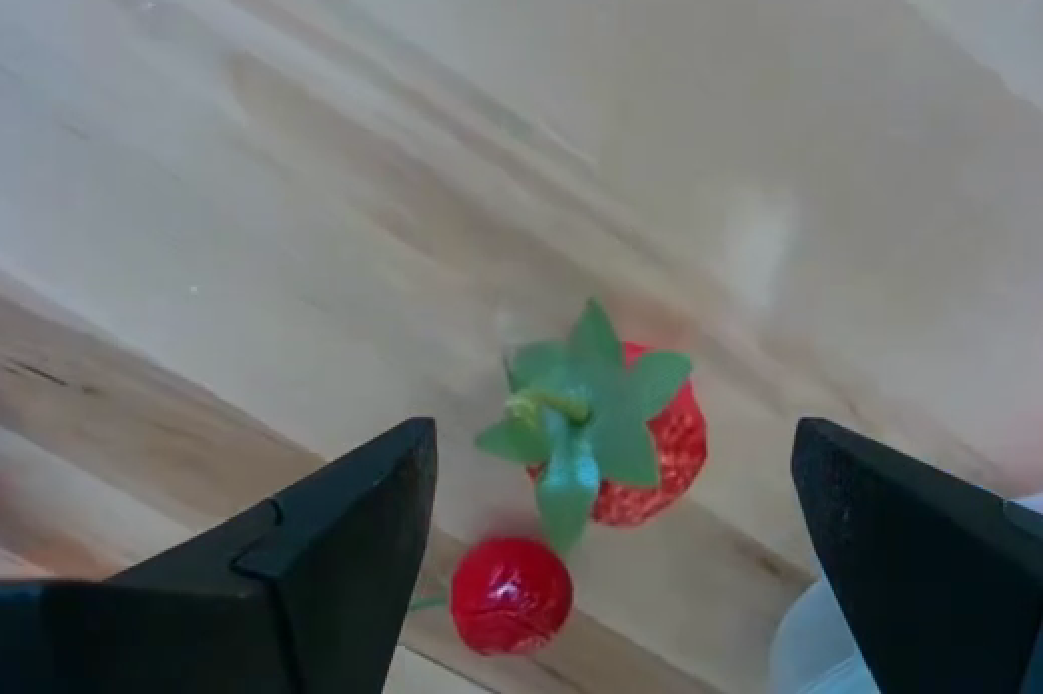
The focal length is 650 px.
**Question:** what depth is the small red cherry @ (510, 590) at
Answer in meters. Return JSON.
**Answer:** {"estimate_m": 0.137}

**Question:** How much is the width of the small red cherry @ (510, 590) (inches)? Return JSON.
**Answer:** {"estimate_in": 1.0}

